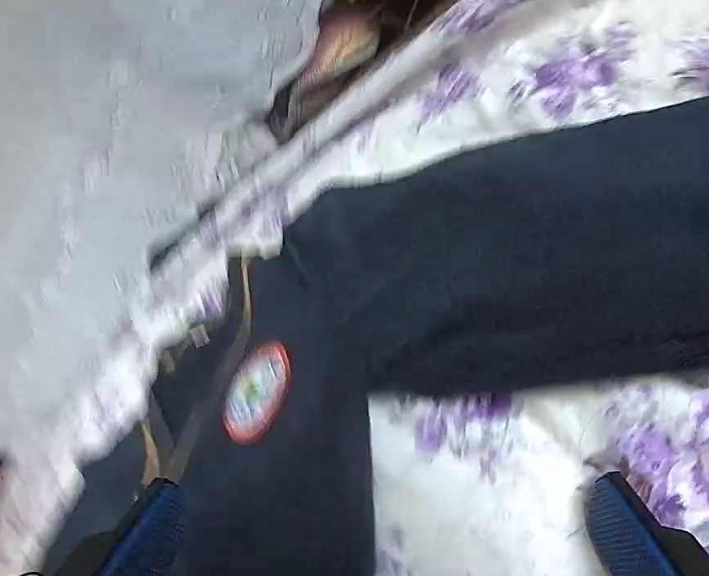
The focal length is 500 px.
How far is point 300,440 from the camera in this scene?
193 mm

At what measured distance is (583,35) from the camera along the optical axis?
20.3 cm

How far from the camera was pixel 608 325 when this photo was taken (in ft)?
0.399

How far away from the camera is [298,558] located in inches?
5.94

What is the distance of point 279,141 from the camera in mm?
597

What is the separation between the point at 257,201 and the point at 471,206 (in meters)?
0.251

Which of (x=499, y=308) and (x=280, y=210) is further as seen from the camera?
(x=280, y=210)

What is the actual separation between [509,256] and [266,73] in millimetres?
443

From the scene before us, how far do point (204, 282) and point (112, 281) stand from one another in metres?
0.376

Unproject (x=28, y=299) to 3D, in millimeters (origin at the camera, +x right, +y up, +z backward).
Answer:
(-580, -6, -753)

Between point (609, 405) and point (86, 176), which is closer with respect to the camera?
point (609, 405)

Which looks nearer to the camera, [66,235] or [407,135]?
[407,135]

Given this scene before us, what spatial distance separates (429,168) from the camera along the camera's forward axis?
0.245 metres

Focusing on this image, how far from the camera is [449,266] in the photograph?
18.7 cm

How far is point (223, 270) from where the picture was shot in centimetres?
42.5

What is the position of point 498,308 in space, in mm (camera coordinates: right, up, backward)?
(46, -6, -155)

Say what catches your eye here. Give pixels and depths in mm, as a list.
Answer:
- badge (256, 393): 252 mm

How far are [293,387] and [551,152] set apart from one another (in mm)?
152
